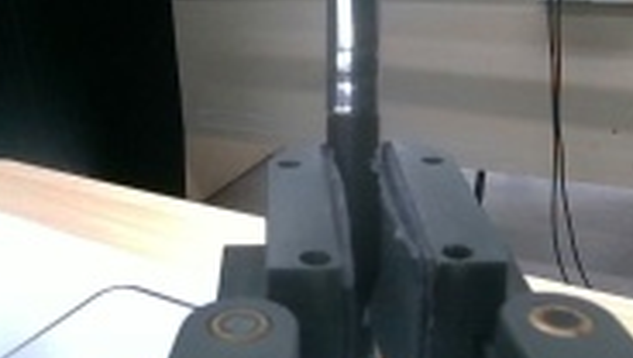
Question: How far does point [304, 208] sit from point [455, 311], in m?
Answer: Roughly 0.021 metres in a straight line.

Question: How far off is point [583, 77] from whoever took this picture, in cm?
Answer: It's about 135.1 centimetres away.

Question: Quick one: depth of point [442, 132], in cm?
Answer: About 154.4 centimetres.

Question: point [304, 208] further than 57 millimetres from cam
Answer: yes

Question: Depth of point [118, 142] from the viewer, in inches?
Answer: It's 57.6 inches away.

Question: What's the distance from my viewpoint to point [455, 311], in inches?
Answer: It's about 3.1 inches away.

